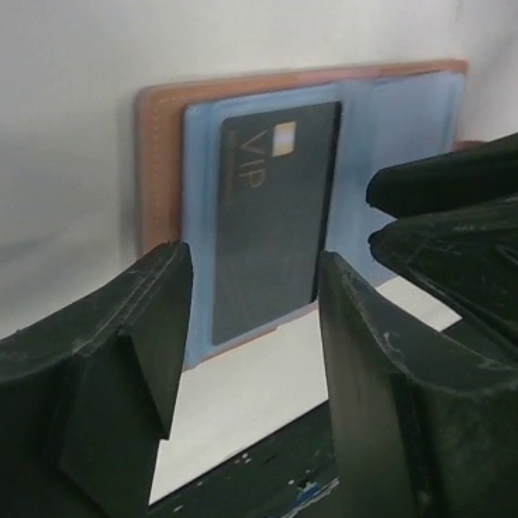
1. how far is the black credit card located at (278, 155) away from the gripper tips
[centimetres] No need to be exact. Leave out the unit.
5
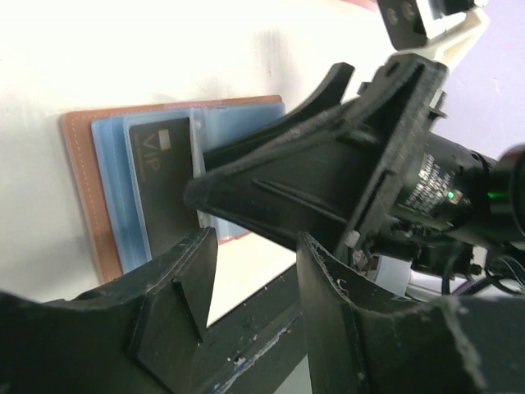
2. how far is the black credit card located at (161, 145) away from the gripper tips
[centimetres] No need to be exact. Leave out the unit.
8
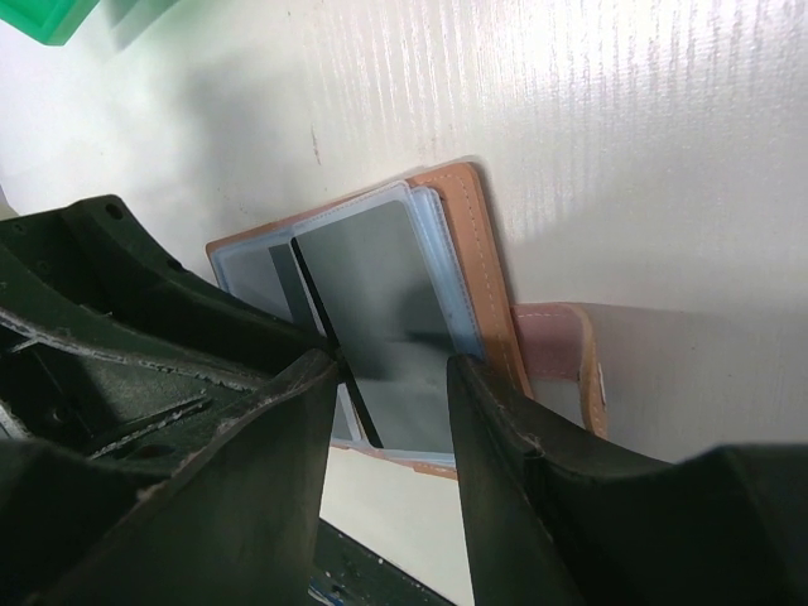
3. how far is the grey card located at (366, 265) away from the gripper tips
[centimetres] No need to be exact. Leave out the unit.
3
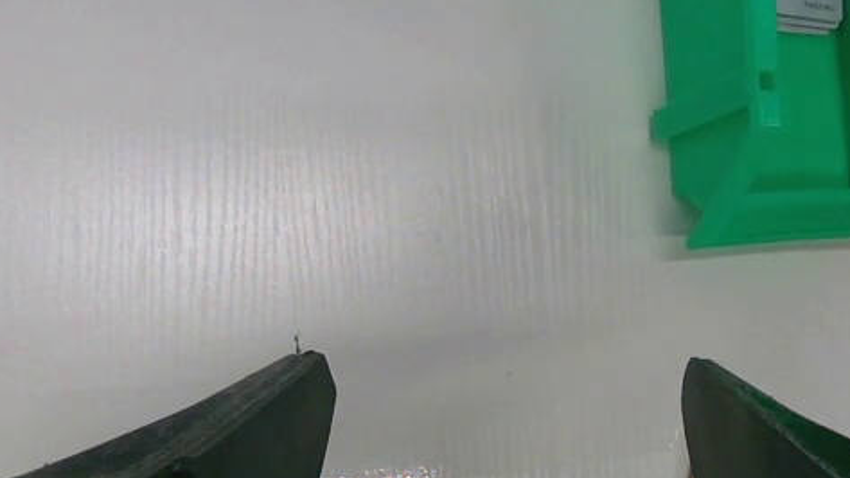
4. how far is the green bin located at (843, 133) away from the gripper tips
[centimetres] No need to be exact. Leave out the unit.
27
